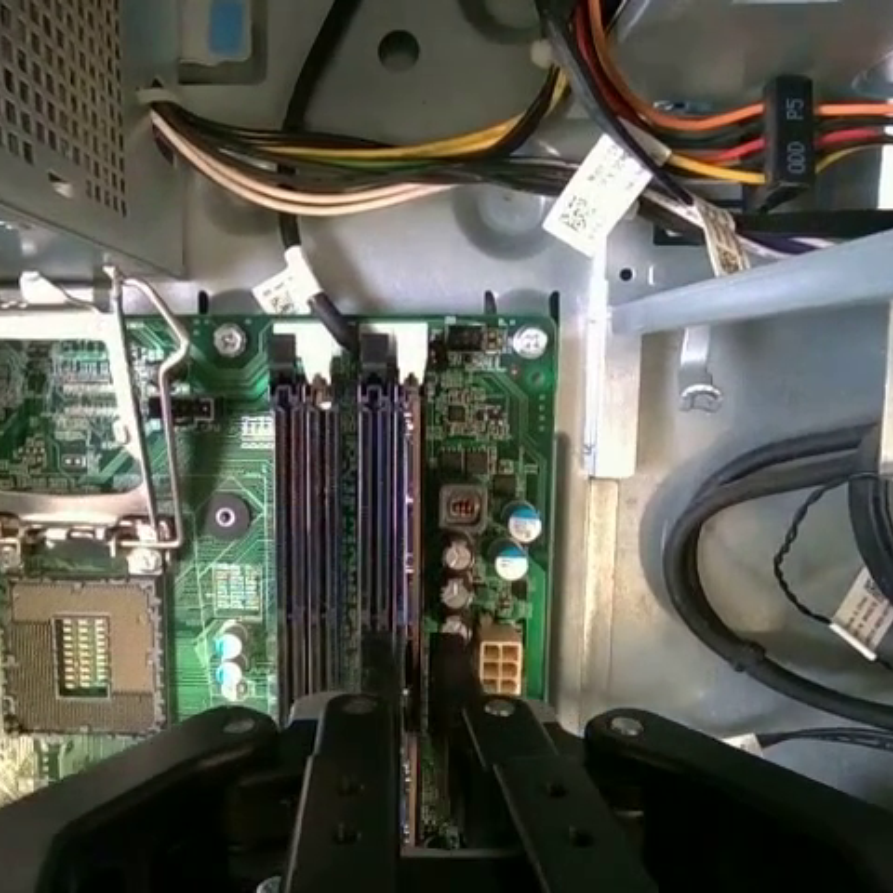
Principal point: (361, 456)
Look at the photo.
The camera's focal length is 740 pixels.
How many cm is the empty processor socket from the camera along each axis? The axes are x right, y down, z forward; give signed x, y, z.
-7.5, 5.1, 18.8
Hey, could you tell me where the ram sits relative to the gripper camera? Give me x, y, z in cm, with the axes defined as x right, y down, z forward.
1.1, 2.3, 16.7
